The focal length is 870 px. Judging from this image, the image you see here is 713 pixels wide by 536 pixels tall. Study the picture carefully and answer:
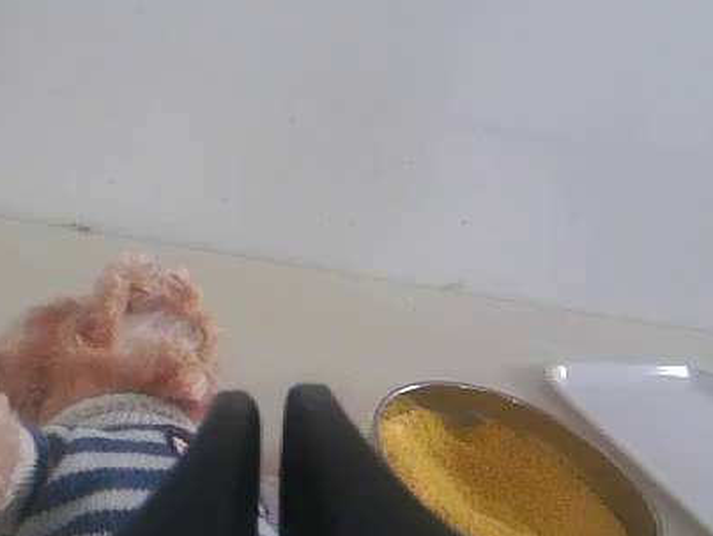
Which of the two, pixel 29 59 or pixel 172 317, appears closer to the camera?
pixel 172 317

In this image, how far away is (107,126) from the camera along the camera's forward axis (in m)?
0.648

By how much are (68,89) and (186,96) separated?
8.8 centimetres

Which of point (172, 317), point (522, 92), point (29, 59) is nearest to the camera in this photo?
point (172, 317)

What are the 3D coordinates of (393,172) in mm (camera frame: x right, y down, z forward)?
(30, -79, 728)

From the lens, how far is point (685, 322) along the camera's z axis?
2.904 ft

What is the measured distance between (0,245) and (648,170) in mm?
542

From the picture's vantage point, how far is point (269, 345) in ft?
1.985

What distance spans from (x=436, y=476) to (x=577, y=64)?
408 millimetres

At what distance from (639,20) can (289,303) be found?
355mm

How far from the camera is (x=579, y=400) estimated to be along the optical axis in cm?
67.0

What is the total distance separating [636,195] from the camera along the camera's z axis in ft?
2.615

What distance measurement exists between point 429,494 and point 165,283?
0.157 meters

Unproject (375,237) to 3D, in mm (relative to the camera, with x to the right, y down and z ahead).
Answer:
(17, -26, 756)

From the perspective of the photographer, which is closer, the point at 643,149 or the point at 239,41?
the point at 239,41

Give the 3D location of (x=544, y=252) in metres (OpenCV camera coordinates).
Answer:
(0.167, -0.014, 0.805)

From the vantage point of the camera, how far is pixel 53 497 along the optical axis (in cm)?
27.9

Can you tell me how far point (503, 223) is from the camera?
2.558ft

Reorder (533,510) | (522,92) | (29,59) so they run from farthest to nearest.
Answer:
(522,92), (29,59), (533,510)

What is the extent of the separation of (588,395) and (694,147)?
25.1 cm

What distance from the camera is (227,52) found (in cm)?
64.4

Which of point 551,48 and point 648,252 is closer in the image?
point 551,48

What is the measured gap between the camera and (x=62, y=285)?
1.939 ft
